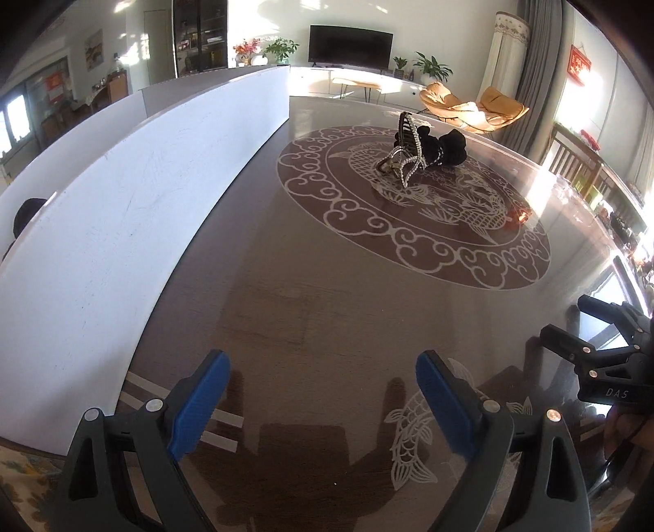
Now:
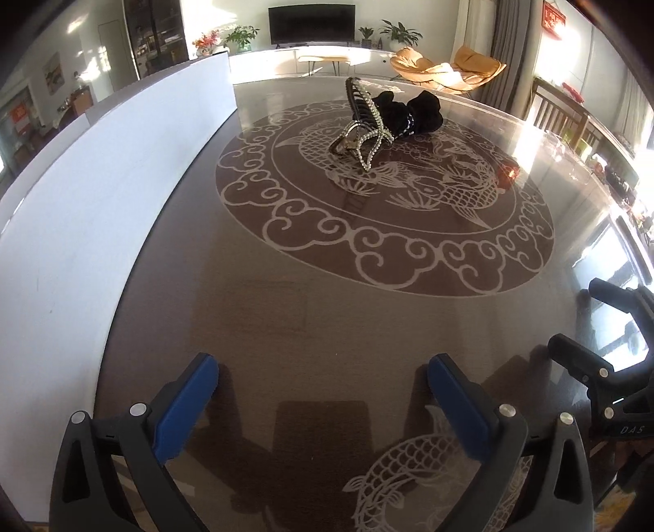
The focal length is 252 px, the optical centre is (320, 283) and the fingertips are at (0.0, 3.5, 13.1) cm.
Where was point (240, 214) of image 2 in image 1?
[303, 202]
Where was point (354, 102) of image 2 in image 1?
[401, 132]
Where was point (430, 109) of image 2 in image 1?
[457, 146]
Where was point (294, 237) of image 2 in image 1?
[349, 226]
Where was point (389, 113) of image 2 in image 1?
[424, 144]
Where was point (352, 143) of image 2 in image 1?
[395, 164]
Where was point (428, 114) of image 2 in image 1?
[455, 150]
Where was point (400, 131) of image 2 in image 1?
[431, 160]
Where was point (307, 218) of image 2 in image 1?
[358, 214]
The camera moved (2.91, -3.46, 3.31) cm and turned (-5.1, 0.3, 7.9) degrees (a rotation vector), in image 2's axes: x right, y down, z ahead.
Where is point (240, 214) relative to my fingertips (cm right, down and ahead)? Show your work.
In image 1: (303, 202)
Lens distortion: too large to triangulate
Depth by eye ≈ 16.2 cm
Right of the camera ≈ -5.5 cm
Down from the camera ≈ -4.8 cm
From the fingertips = (right, down, depth) - fingertips = (-5.5, -4.8, 16.2) - (0.0, 3.5, 13.1) = (-5.5, -8.3, 3.1) cm
Between the fingers? no
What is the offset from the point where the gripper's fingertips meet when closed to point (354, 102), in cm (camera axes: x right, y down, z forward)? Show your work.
In image 1: (401, 132)
Lens distortion: too large to triangulate
Depth by eye ≈ 15.2 cm
Right of the camera ≈ 2.5 cm
Down from the camera ≈ -13.5 cm
From the fingertips = (right, down, depth) - fingertips = (2.5, -13.5, 15.2) - (0.0, 3.5, 13.1) = (2.5, -17.0, 2.1) cm
Between the fingers? no
